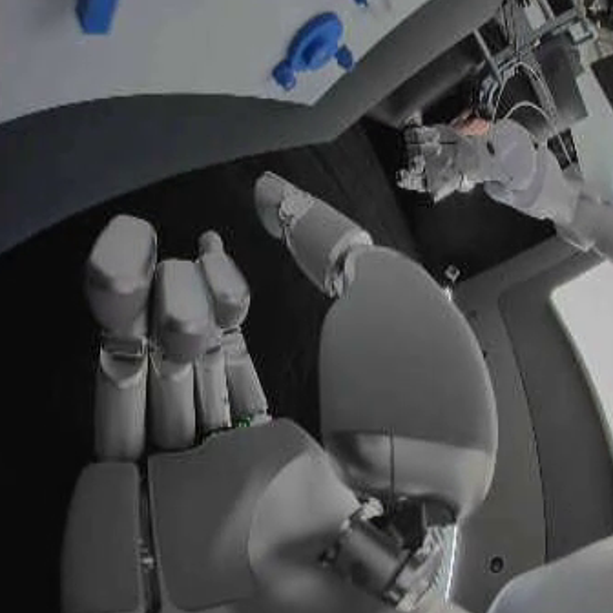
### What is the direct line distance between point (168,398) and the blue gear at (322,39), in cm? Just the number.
24.5

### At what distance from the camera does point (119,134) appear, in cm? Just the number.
13.4

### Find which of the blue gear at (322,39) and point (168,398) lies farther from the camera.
blue gear at (322,39)

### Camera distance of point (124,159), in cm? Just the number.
16.6

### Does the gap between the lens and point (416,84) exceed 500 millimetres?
yes

